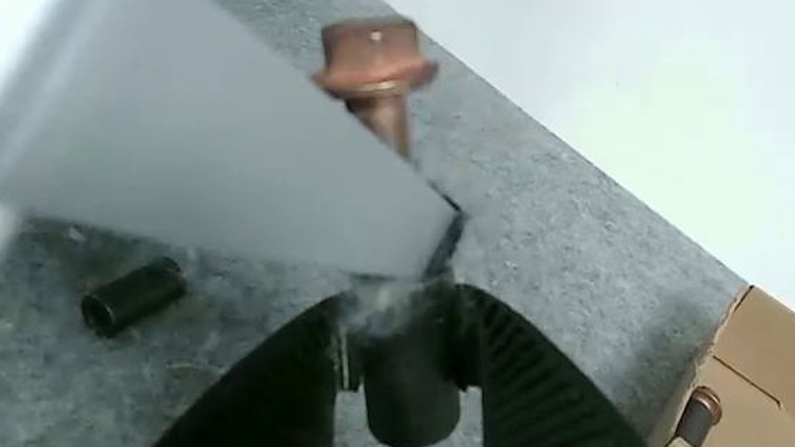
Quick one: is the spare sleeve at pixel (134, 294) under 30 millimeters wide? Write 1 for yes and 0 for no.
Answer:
1
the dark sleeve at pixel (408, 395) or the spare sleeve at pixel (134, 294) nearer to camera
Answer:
dark sleeve
